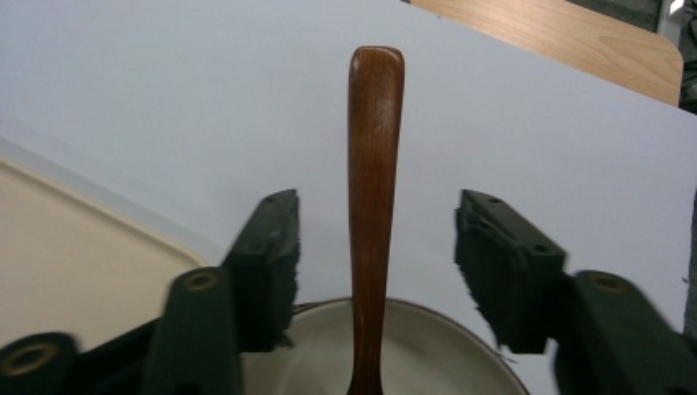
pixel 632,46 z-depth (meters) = 0.290
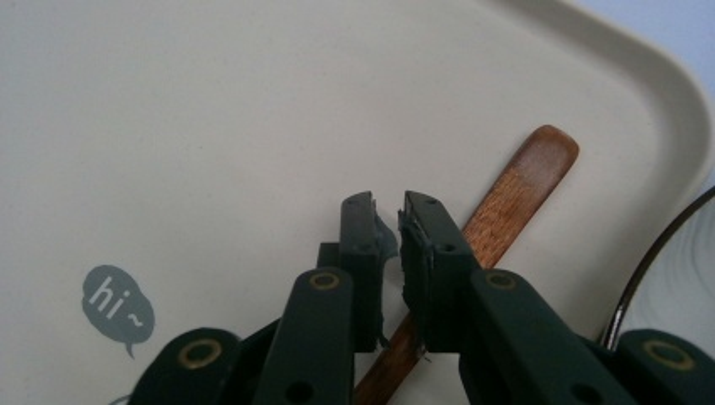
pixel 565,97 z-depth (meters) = 0.130
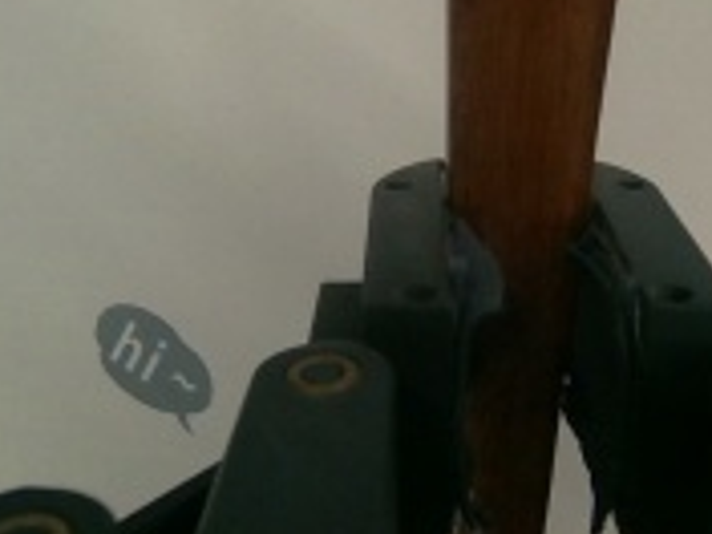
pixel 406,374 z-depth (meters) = 0.077
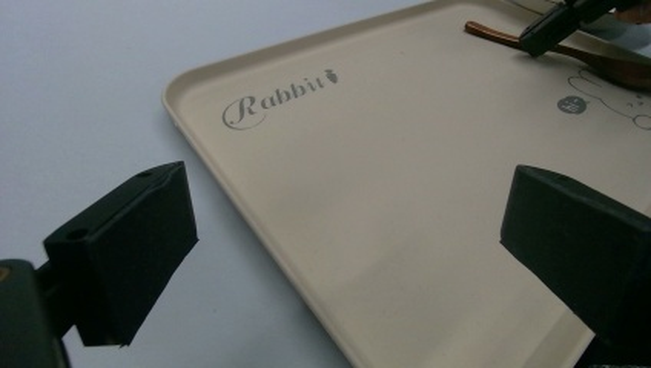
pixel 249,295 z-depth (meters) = 0.149
